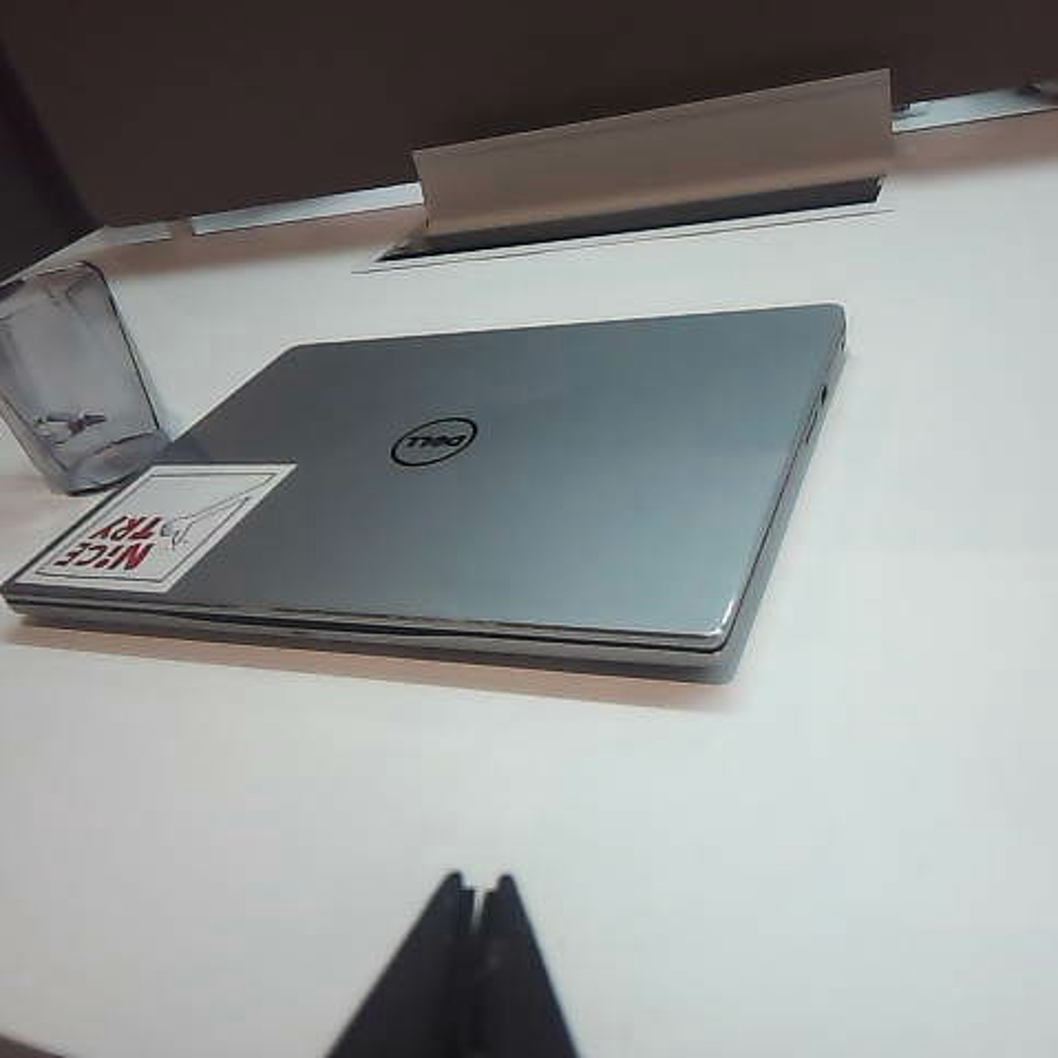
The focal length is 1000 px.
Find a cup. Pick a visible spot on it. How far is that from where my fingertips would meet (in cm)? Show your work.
Where the fingertips would meet: at (481, 915), depth ≈ 9.6 cm
Cup: at (45, 341), depth ≈ 48.9 cm
Forward = object depth - fingertip depth = 48.9 - 9.6 = 39.3 cm
Right of the fingertips ≈ -24.8 cm
Down from the fingertips ≈ -12.6 cm
Distance = √(forward² + right² + down²) = √(39.3² + (-24.8)² + (-12.6)²) = 48.1 cm
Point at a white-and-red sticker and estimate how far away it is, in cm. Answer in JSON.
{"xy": [153, 533], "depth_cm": 43.5}
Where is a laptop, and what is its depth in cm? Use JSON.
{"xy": [559, 495], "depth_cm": 37.9}
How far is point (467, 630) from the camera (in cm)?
32.9
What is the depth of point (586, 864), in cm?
26.1
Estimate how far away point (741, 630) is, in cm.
30.8
